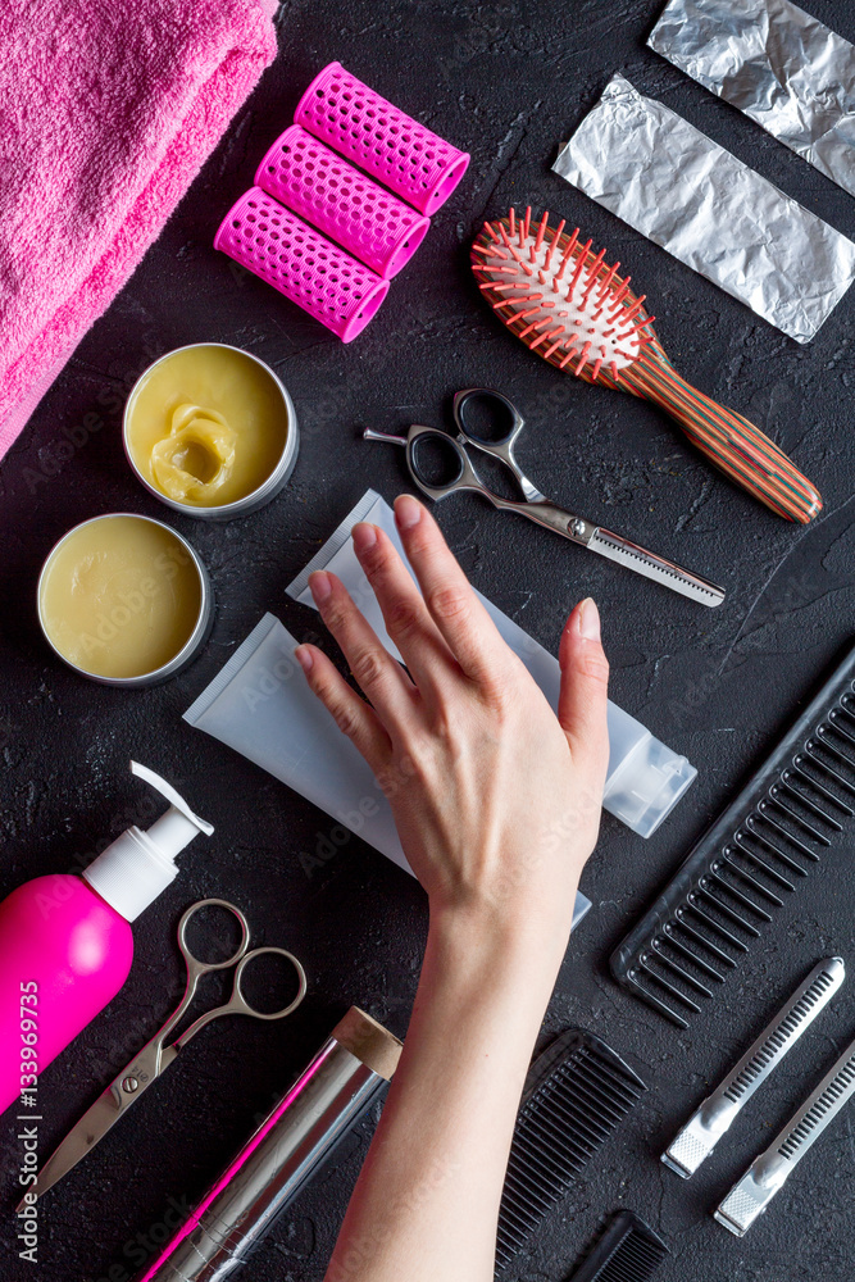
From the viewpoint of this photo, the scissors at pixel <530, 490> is 48.8 centimeters away.
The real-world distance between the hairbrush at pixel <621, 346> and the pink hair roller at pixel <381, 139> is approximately 13.1 centimeters.
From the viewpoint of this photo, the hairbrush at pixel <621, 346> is 47.4 centimeters away.
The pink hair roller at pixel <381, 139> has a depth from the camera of 47.2 centimeters.
